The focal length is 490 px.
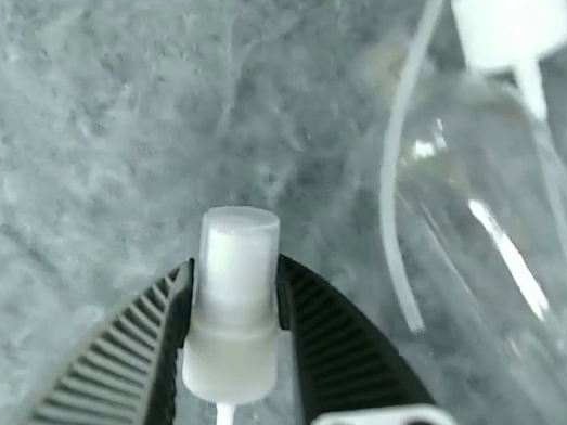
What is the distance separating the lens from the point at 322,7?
134mm

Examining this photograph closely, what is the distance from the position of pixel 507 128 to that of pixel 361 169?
41 millimetres

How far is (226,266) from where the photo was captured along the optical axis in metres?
0.116

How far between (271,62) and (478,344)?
99 millimetres

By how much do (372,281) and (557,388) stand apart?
63mm

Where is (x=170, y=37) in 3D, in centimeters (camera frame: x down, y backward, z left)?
(-4.8, -13.4, 3.1)

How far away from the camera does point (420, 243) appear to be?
0.141m

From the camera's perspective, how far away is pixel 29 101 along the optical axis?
5.32 inches

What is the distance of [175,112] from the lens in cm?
13.6

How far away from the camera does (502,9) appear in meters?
0.106

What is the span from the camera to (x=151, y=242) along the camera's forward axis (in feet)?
0.458

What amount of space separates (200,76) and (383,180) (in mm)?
59

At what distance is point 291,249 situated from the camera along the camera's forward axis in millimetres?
140

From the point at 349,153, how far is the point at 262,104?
0.091 ft

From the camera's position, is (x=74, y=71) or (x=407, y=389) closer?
(x=407, y=389)

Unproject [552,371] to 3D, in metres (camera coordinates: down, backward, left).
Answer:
(0.046, -0.145, -0.078)

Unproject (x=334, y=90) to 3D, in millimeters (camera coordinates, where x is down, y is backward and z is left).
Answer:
(-34, -136, -14)

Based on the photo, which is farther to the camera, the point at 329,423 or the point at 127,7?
the point at 127,7

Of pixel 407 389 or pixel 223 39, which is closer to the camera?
pixel 407 389

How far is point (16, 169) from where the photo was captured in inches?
5.40

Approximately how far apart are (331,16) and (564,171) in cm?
7.7
